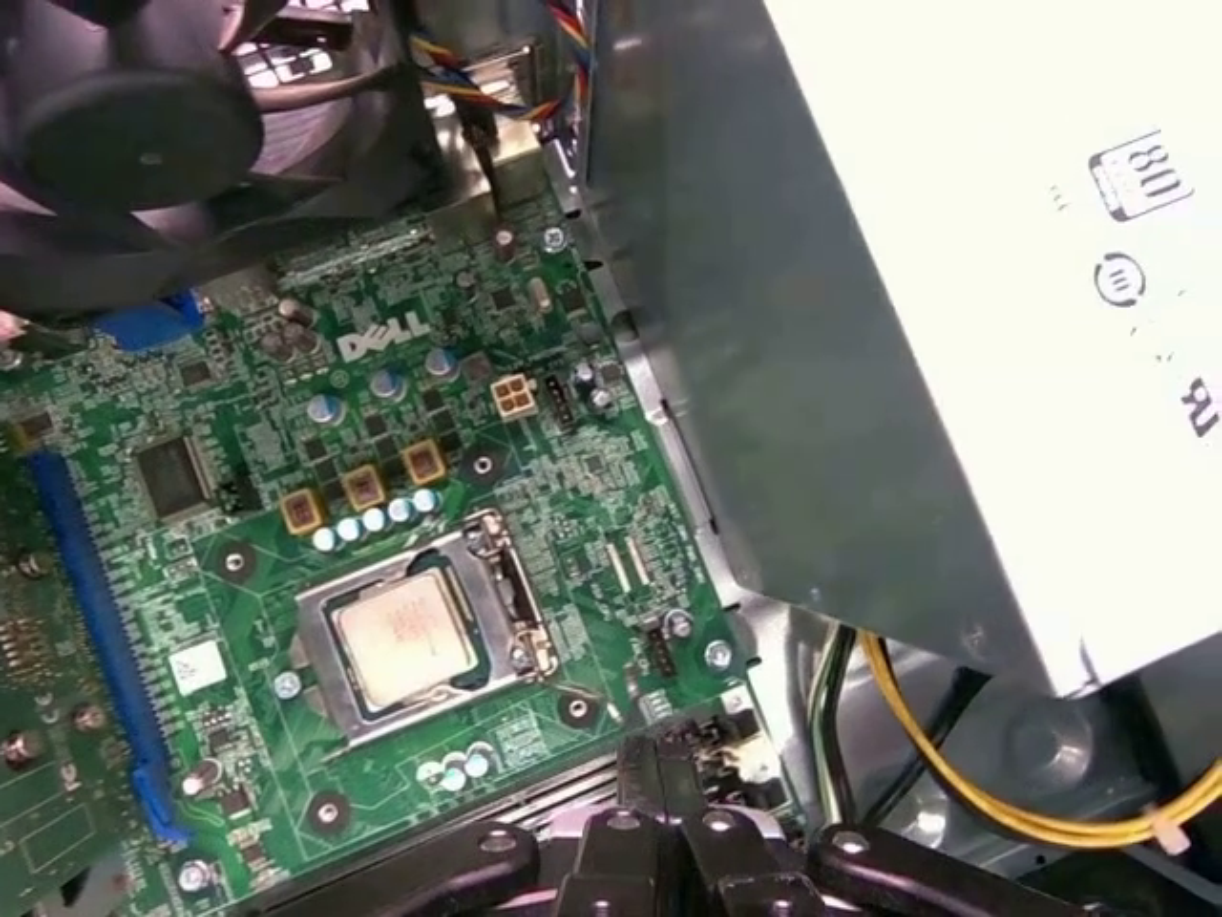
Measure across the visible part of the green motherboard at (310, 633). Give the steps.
Actual span ≈ 15.5 cm
Opposite edges: (191, 336), (393, 838)
Span in the image = sqrt((393 - 191)^2 + (838 - 336)^2) = 541 px
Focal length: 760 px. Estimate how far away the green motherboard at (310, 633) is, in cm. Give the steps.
Depth = focal length * actual span / span in the image = 760 * 15.5 / 541 = 21.8 cm
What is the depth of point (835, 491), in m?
0.125
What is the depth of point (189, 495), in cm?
21.3
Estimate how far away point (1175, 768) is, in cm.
22.6
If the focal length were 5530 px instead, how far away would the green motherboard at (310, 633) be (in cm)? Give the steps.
Depth = focal length * actual span / span in the image = 5530 * 15.5 / 541 = 158.4 cm
